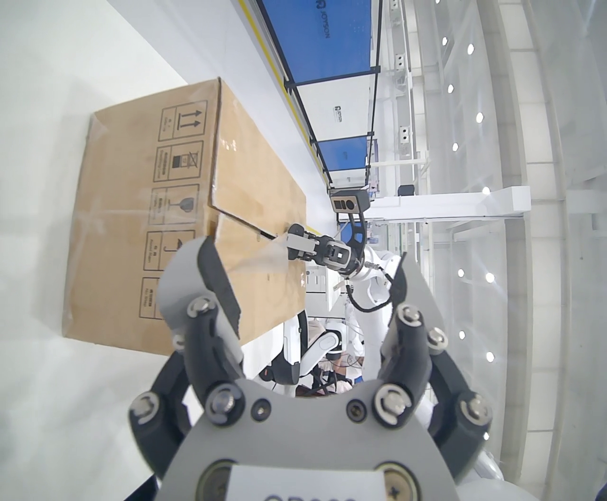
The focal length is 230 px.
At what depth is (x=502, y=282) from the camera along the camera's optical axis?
4.585 metres

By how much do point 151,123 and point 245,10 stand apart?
2557 millimetres

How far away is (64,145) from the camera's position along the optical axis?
0.206 m

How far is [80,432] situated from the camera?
20.8 centimetres

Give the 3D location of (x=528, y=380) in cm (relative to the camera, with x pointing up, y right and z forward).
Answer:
(-236.7, 397.9, 376.2)

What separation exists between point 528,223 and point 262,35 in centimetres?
510.7

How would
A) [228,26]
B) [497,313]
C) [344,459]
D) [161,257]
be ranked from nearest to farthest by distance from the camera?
[344,459], [161,257], [228,26], [497,313]

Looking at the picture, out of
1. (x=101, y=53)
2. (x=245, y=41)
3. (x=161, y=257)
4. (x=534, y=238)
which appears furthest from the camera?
(x=534, y=238)

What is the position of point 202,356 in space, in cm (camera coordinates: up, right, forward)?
(-3.4, -3.5, 7.2)

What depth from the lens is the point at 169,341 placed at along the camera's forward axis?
0.174m

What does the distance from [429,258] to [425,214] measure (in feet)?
5.179

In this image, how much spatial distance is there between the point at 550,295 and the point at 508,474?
3.750 meters

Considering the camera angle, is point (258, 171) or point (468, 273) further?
point (468, 273)

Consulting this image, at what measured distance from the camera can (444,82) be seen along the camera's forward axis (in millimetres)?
5487

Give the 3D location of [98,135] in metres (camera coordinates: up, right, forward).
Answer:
(0.117, -0.217, 0.217)

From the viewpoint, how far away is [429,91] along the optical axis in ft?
18.425

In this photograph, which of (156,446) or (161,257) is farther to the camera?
(161,257)

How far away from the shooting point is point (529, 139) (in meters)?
3.820

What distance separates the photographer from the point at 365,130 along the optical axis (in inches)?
150.09

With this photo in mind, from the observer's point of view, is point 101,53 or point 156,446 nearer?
point 156,446

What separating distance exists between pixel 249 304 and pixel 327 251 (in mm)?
161

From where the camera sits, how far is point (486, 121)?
4.524 metres

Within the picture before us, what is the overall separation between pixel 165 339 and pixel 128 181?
0.146 m
